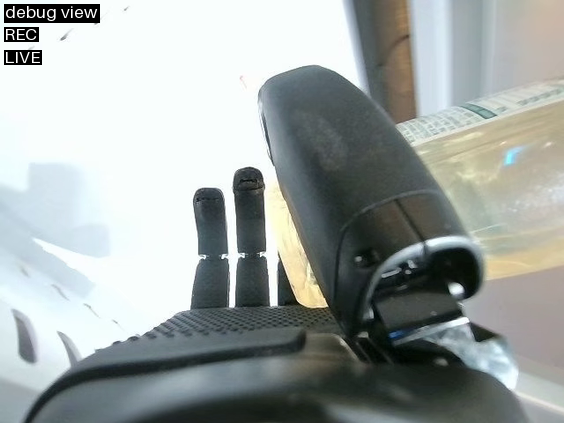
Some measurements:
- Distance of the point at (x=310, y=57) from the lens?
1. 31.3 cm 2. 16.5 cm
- 1
